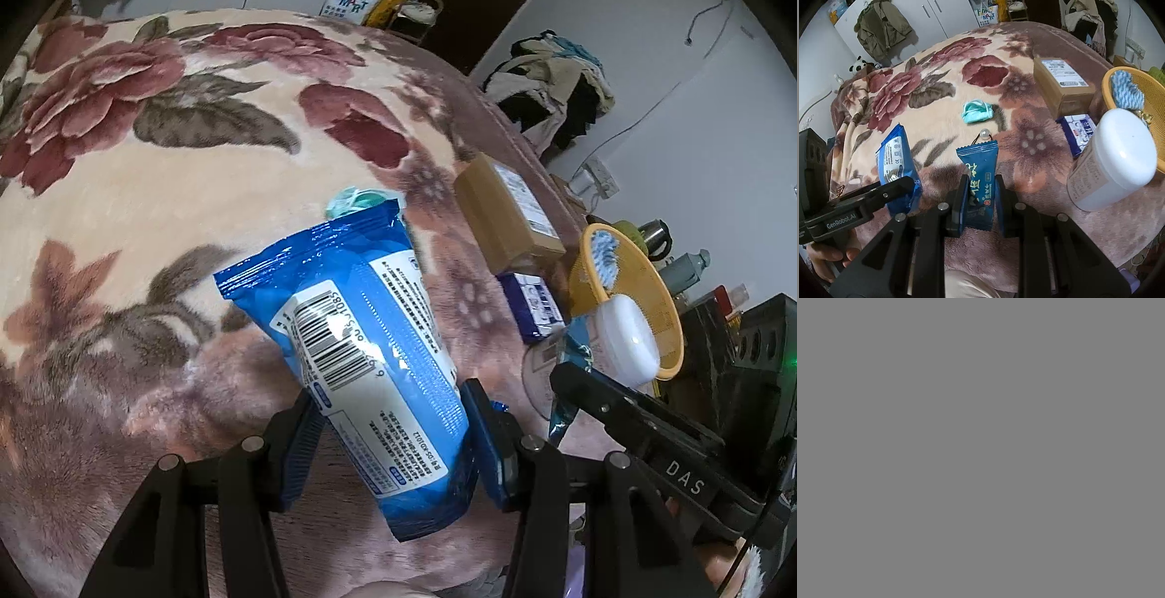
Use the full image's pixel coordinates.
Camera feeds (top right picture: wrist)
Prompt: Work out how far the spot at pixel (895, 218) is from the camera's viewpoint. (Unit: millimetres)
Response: 61mm from the camera.

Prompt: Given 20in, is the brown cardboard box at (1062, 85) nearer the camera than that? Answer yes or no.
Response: yes

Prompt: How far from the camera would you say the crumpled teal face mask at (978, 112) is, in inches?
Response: The depth is 12.8in.

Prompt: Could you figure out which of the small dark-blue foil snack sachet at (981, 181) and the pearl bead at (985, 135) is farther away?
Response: That's the pearl bead.

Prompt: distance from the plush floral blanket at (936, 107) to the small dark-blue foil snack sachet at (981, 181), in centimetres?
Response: They're about 37.8cm apart.

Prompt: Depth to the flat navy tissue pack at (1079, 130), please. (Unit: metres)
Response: Roughly 0.227m from the viewpoint.

